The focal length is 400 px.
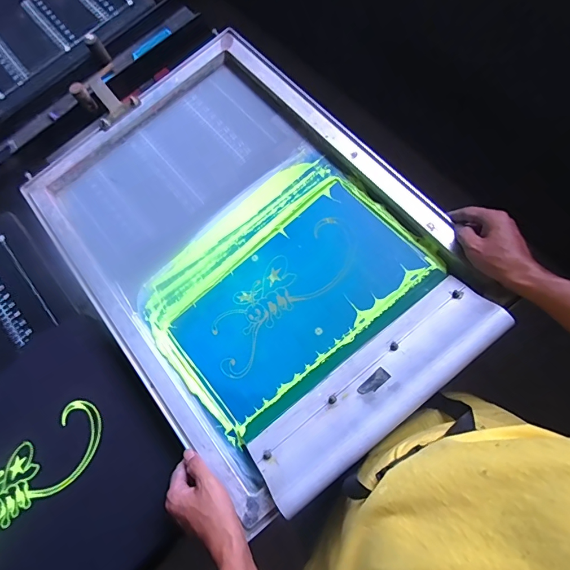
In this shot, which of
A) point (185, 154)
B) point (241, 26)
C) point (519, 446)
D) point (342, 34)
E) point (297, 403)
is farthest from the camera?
point (241, 26)

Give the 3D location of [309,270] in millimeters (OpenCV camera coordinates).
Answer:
(36, -21, 588)

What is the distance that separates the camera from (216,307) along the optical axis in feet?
1.941

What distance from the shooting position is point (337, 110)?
5.459 ft

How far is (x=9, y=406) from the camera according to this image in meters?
0.615

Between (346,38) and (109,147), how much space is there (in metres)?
1.073

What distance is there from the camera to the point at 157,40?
75.9cm

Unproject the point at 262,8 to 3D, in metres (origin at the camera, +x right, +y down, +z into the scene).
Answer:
(-0.086, -1.041, 1.510)

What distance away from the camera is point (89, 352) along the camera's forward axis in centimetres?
63.5

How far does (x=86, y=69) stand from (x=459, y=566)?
2.995 feet

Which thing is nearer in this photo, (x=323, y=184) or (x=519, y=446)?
(x=519, y=446)

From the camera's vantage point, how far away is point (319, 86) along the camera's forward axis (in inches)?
64.72

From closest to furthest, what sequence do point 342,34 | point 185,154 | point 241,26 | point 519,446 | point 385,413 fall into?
1. point 519,446
2. point 385,413
3. point 185,154
4. point 342,34
5. point 241,26

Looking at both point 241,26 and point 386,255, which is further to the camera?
point 241,26

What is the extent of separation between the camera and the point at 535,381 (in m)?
0.572

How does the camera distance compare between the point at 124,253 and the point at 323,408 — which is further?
the point at 124,253

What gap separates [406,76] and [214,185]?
994 millimetres

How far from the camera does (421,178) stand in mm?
1581

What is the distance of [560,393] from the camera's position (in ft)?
1.803

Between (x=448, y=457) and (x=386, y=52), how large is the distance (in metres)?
1.339

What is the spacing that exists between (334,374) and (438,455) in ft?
0.597

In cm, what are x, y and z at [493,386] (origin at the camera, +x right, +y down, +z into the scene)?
(32.5, 15.9, 62.4)

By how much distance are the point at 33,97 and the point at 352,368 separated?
77.3 cm
